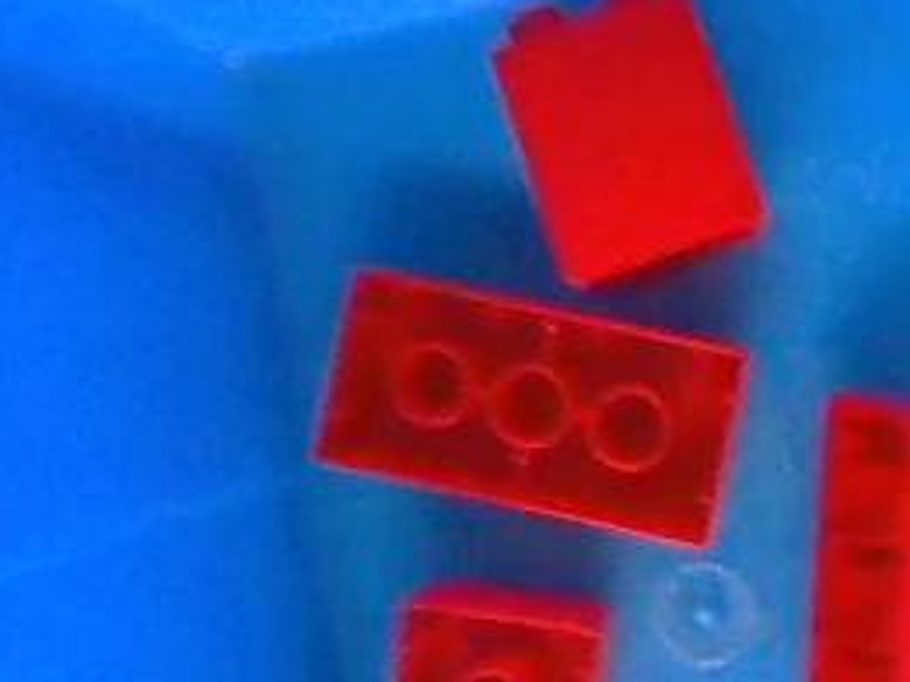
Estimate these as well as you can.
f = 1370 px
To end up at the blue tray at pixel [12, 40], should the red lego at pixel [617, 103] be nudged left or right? left
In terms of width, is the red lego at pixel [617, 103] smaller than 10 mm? no
